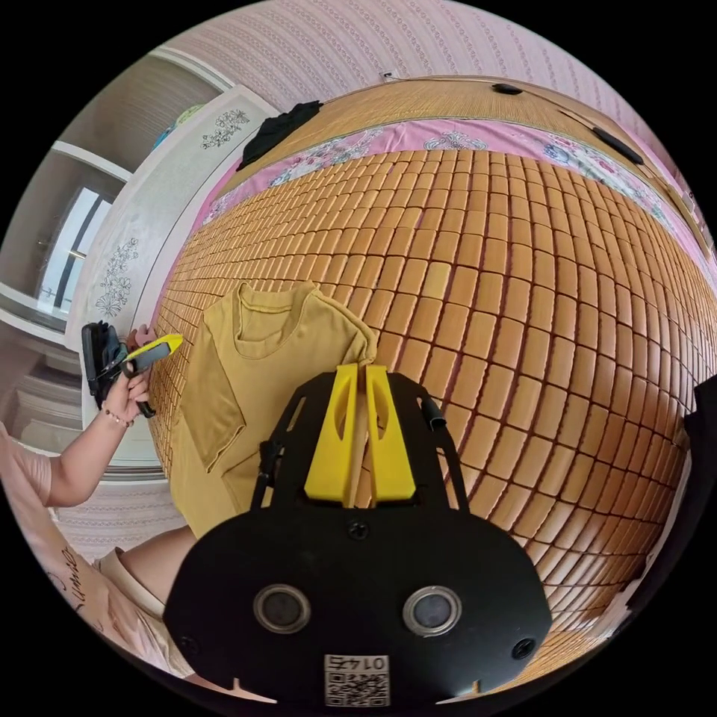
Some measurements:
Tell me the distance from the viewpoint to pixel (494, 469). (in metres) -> 0.119 metres
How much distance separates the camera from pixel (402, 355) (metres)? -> 0.163 metres
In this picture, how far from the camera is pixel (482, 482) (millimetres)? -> 120 millimetres
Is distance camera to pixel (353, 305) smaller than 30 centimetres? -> yep
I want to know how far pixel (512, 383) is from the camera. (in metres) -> 0.124 metres
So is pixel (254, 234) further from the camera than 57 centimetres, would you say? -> nope
